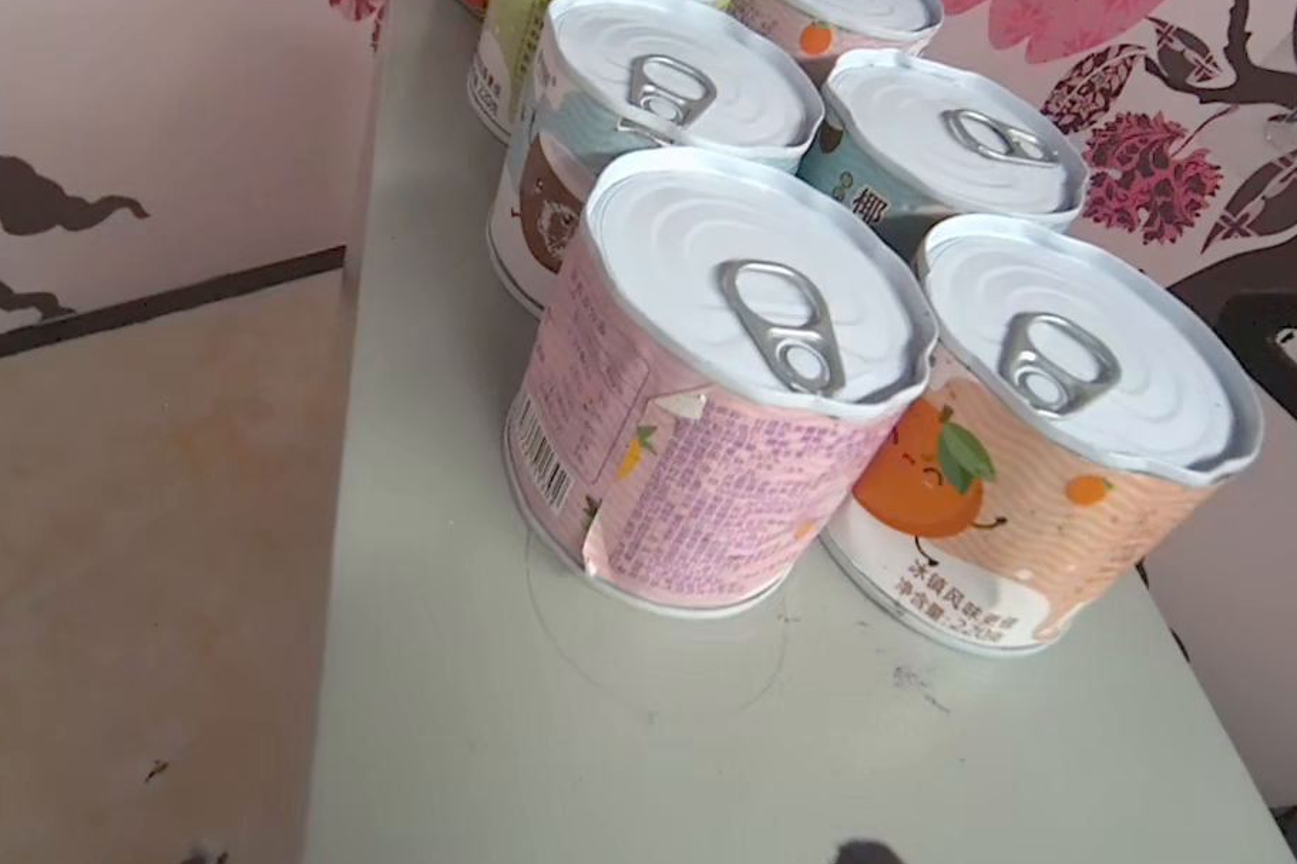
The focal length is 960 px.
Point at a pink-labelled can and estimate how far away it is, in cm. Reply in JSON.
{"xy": [725, 379], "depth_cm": 16.4}
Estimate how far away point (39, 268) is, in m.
0.670
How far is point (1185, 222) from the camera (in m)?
0.637
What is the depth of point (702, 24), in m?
0.264
